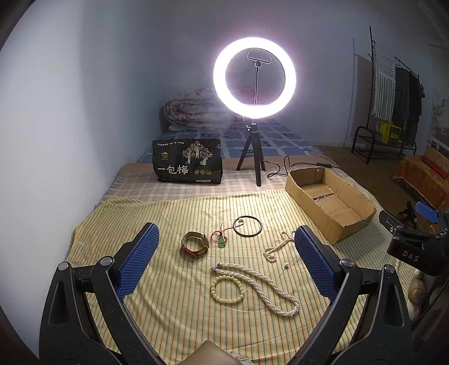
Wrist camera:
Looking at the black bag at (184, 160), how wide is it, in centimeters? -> Approximately 14.3 cm.
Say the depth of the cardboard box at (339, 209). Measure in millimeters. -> The cardboard box at (339, 209) sits about 421 mm away.
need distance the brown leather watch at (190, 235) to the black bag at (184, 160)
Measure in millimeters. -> Best guess: 267 mm.
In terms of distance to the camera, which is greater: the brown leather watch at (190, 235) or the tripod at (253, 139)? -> Probably the tripod.
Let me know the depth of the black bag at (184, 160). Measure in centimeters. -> Maybe 55.4 cm.
